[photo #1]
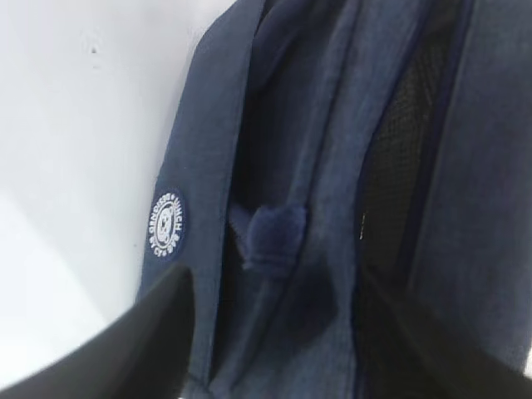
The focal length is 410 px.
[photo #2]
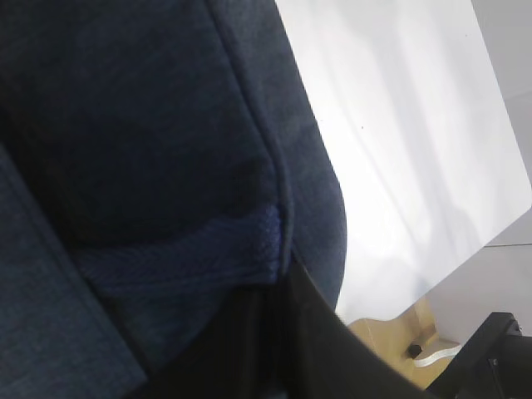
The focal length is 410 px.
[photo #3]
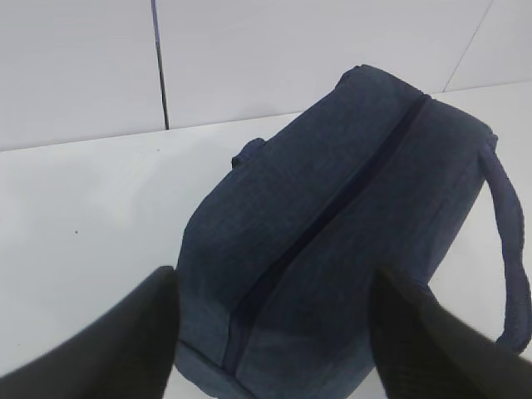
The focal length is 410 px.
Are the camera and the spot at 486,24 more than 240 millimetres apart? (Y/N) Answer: Y
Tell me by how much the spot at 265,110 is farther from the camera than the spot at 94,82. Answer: about 110 millimetres
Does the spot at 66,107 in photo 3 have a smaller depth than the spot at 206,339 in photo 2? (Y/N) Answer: N
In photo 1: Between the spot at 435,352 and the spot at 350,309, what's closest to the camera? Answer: the spot at 435,352
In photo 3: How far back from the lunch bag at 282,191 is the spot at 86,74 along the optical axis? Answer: about 162 millimetres
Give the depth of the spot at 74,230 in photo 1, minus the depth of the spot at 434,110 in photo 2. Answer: -272 millimetres
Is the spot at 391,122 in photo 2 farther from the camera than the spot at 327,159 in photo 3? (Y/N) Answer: Y
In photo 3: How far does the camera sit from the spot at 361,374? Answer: about 184 millimetres
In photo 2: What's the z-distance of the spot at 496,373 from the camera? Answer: about 408 millimetres
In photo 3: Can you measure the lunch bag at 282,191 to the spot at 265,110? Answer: about 294 millimetres
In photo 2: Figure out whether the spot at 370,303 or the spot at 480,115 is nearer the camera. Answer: the spot at 370,303
